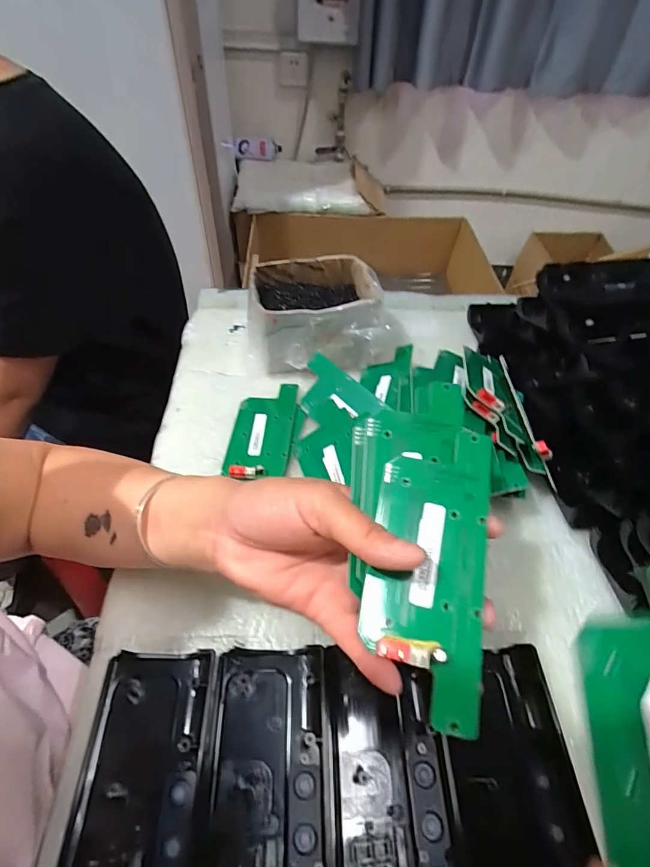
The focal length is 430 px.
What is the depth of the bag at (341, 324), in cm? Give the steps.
Endpoints: (248, 334), (405, 334)
True size ≈ 17.2 cm
Size in the image = 405 - 248 = 157 px
Depth = focal length · true size / size in the image = 430 · 17.2 / 157 = 47.1 cm
